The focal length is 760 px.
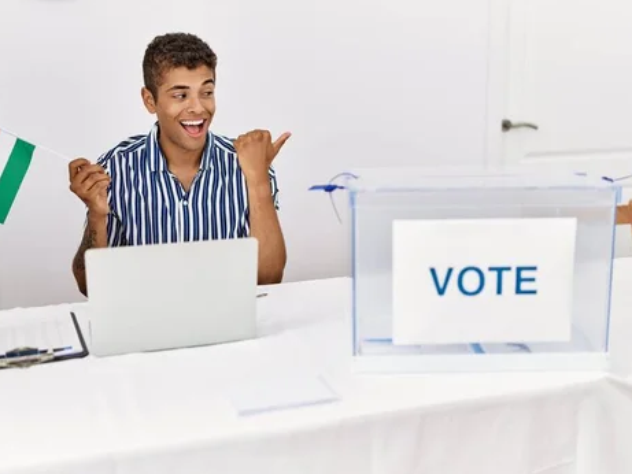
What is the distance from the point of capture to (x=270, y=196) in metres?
1.92

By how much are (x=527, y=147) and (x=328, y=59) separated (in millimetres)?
925

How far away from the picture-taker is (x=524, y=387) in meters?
1.09

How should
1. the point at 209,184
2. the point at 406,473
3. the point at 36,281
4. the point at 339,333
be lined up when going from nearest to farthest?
the point at 406,473 → the point at 339,333 → the point at 209,184 → the point at 36,281

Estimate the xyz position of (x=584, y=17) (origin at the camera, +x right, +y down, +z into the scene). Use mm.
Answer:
(1076, -881, 3075)

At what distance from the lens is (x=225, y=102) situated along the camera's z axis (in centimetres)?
262

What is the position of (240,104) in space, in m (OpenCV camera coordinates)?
(-0.26, -0.45, 2.63)

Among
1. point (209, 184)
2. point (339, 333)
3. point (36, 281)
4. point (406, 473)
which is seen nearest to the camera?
point (406, 473)

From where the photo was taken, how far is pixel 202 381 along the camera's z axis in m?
1.11

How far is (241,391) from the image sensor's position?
1.07m

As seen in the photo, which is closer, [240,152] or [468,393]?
[468,393]

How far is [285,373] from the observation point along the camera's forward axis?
1148 mm

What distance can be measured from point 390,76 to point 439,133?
0.30 metres

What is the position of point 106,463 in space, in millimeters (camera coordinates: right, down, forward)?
(-253, 274, 916)

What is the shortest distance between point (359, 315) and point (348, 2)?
1814 mm

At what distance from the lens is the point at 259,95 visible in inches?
104

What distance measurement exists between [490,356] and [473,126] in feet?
6.39

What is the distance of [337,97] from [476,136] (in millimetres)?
602

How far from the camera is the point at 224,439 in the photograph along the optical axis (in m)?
0.96

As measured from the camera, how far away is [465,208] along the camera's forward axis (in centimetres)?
112

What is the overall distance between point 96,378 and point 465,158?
211 centimetres

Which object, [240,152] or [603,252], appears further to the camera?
[240,152]
